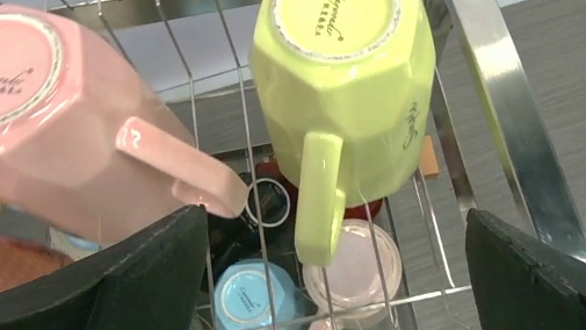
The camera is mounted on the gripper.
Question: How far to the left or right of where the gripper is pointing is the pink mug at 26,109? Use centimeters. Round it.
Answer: 11 left

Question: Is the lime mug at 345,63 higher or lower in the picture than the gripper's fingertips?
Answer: Higher.

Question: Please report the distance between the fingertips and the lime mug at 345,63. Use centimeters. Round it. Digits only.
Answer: 5

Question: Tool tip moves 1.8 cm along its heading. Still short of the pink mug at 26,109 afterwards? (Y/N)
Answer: Y.

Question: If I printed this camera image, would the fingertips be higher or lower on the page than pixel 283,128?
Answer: Lower.

